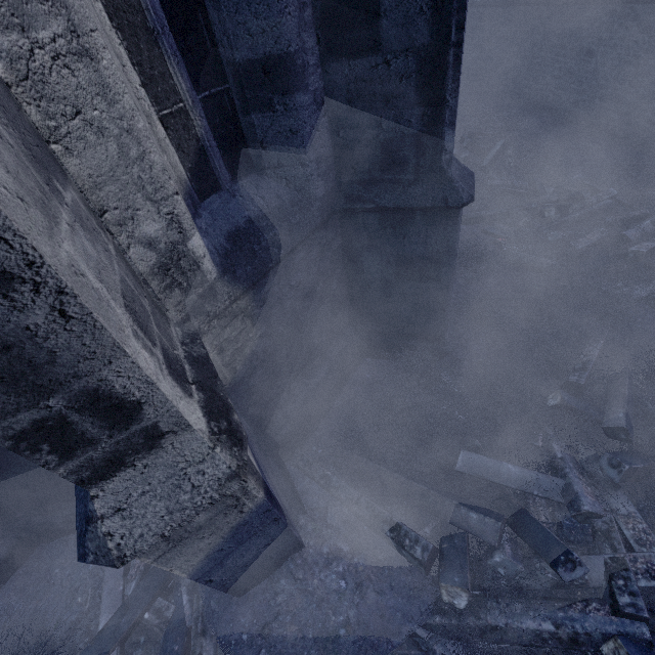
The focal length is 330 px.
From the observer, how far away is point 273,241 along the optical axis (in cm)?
292

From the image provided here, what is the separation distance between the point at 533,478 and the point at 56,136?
425 centimetres

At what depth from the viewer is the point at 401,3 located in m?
2.35

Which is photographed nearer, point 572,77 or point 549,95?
point 572,77

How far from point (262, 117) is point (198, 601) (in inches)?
170

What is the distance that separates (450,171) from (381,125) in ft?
2.52

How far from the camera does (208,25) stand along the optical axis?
236cm

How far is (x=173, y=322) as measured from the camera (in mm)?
2297

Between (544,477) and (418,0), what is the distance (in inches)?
159

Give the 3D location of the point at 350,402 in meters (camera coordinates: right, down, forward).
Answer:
(0.31, 1.03, 4.46)

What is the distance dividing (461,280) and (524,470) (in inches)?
140

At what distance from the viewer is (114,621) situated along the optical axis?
9.78ft

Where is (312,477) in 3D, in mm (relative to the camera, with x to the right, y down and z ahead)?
(-164, 1660, 3625)

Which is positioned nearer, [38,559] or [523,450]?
[523,450]

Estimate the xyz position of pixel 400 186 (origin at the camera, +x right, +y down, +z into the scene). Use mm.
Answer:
(721, -1386, 3227)

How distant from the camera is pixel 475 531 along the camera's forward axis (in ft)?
9.01

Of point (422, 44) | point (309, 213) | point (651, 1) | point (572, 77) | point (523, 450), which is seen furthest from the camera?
point (572, 77)

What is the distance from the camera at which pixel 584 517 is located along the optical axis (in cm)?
281

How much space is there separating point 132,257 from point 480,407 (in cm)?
373

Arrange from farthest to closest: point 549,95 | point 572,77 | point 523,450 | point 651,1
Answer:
1. point 549,95
2. point 572,77
3. point 651,1
4. point 523,450

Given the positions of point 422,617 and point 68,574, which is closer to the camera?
point 422,617

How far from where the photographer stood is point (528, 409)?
3598 millimetres

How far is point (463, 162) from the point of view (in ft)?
27.2
